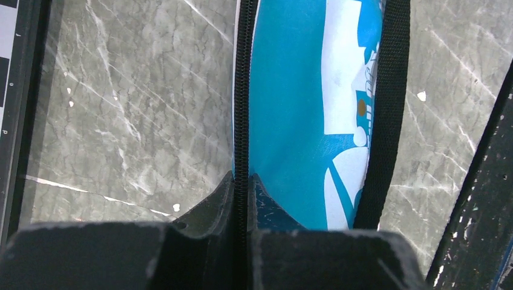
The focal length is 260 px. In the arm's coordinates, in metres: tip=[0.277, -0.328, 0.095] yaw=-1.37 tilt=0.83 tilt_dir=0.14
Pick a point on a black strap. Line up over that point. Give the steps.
Black strap: at (394, 45)
Where the gripper would land: (242, 161)
Offset right in the picture ≈ 0.125 m
Offset up in the picture ≈ 0.100 m
Picture right, in the arm's axes = (cos(yaw), sin(yaw)) = (cos(-1.37), sin(-1.37)) = (0.199, -0.980)
Picture up, in the arm's axes = (-sin(yaw), cos(yaw)) = (0.980, 0.199)
Move = offset right × picture right + offset up × picture up = 0.125 × (0.199, -0.980) + 0.100 × (0.980, 0.199) = (0.123, -0.103) m
New position = tip + move = (0.277, -0.328) + (0.123, -0.103) = (0.400, -0.431) m
Distance to move = √(0.123² + (-0.103)²) = 0.160 m
Already lined up (within 0.02 m)? 0.160 ≥ 0.02, so no
